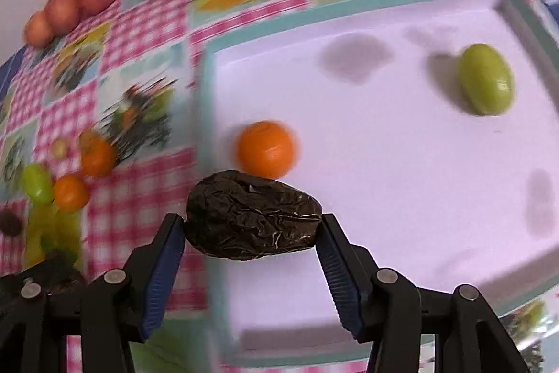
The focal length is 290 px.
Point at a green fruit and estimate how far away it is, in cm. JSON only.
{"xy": [34, 182], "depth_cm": 24.6}
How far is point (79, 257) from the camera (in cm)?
22.4
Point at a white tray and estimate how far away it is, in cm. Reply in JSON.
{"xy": [452, 197], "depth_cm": 14.9}
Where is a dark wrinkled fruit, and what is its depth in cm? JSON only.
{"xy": [242, 216], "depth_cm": 10.5}
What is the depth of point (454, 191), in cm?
14.9
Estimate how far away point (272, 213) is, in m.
0.11
